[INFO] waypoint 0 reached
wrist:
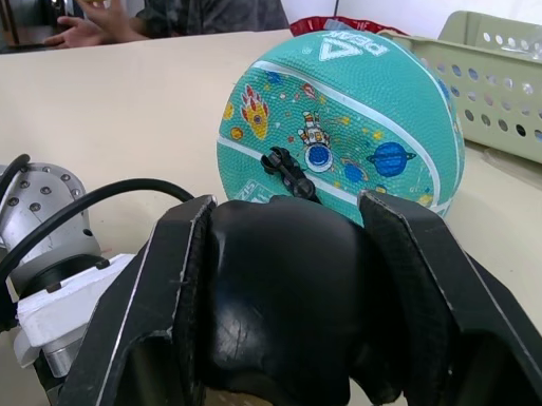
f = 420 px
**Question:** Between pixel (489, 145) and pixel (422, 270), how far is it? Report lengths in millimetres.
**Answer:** ~495 mm

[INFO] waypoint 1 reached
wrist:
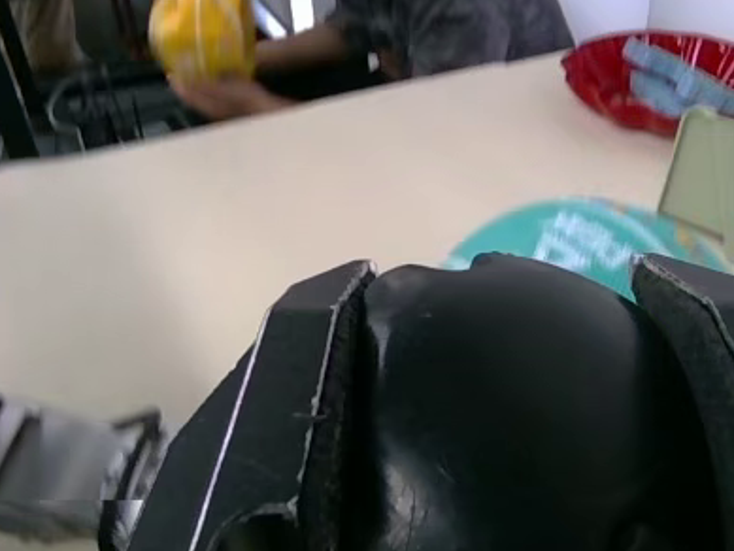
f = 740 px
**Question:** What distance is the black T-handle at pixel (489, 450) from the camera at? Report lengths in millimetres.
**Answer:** ~69 mm

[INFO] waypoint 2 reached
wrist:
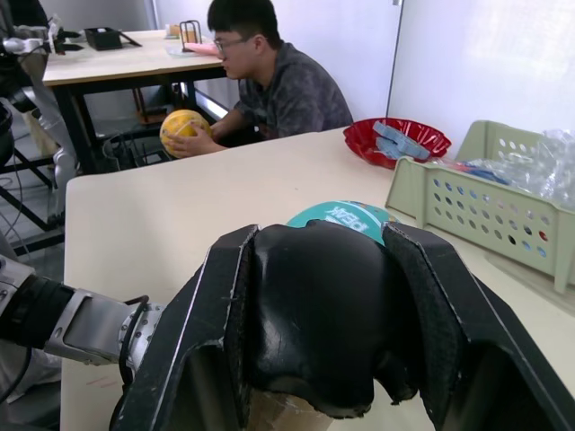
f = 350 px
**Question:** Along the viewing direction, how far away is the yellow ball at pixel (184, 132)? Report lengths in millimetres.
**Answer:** ~1251 mm

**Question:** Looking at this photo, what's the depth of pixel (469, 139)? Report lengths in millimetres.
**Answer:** ~728 mm

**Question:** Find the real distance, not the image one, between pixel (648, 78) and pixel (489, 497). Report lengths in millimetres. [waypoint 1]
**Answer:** ~839 mm

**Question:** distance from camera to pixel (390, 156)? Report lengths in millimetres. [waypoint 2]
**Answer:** ~759 mm

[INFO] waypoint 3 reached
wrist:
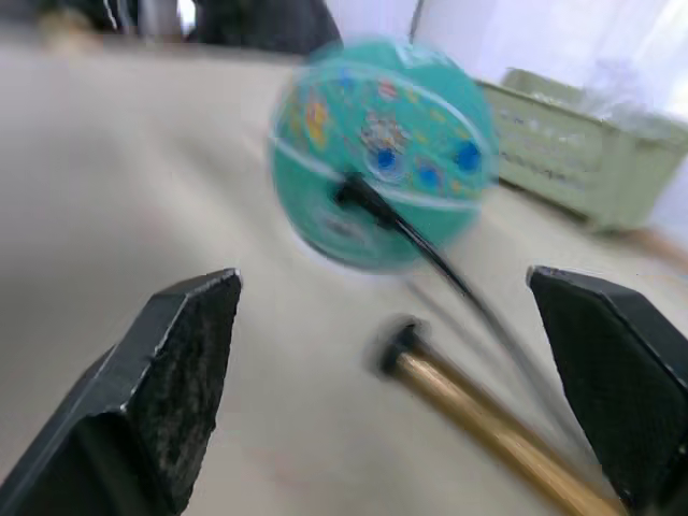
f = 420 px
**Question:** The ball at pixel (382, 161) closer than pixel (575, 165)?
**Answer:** yep

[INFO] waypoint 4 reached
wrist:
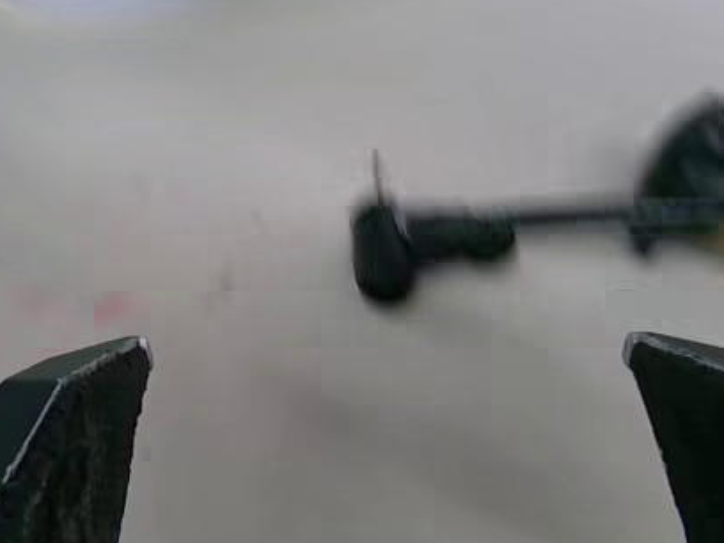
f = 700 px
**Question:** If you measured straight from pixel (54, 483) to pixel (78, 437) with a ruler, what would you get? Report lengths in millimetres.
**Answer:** ~7 mm

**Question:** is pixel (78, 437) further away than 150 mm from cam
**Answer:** nope

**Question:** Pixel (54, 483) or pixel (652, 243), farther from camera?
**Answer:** pixel (652, 243)

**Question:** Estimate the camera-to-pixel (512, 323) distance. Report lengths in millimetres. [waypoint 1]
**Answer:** ~79 mm

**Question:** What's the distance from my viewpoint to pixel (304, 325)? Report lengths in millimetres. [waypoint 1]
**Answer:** ~75 mm

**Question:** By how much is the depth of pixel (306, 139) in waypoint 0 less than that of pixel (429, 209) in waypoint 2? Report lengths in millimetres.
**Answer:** 313 mm

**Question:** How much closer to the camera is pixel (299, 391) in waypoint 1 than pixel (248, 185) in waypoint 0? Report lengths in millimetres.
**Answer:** 225 mm

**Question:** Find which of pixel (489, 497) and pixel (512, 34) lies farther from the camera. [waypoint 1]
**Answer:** pixel (512, 34)

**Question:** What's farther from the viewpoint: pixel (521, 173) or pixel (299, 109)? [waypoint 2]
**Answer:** pixel (299, 109)

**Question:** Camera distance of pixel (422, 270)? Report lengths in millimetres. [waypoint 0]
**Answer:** ~65 mm

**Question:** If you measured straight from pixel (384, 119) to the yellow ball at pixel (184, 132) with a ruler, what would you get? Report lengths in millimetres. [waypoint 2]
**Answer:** ~711 mm

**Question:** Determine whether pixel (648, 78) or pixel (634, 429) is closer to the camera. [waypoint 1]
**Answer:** pixel (634, 429)

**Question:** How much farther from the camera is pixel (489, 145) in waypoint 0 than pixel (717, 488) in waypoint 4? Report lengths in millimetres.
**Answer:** 413 mm

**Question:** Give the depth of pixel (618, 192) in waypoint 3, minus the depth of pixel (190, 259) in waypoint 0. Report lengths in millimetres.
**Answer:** 401 mm

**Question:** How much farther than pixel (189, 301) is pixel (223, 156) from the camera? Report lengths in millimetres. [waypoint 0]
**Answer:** ~238 mm

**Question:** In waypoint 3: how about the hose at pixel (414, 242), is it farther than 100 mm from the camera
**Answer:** yep

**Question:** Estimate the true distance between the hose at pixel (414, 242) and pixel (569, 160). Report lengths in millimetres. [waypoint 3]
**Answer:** ~336 mm

